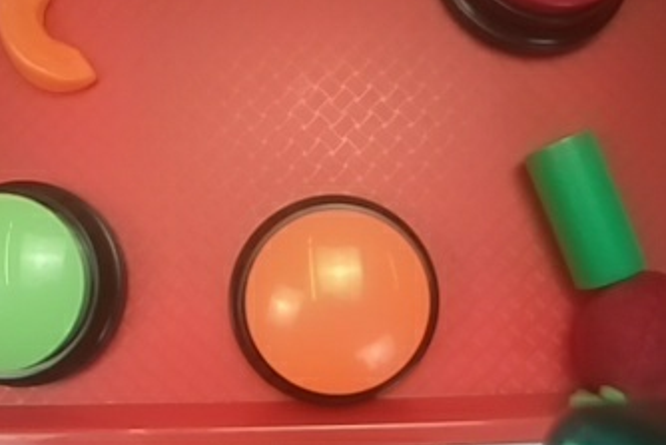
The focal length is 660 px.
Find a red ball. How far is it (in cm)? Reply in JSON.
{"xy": [637, 330], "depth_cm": 27.2}
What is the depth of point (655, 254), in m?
0.307
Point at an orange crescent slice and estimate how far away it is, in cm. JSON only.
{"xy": [36, 32], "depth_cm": 29.8}
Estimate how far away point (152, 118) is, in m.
0.309
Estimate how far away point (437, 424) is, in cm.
28.8
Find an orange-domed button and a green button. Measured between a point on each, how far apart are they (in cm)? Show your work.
Orange-domed button: pixel (335, 296), depth: about 26.6 cm
Green button: pixel (12, 284), depth: about 27.1 cm
Gap in the image plane: about 13.4 cm
Depth gap = 27.1 - 26.6 = 0.5 cm
Total distance = sqrt(gap in the image plane^2 + depth gap^2) = sqrt(13.4^2 + 0.5^2) = 13.4 cm
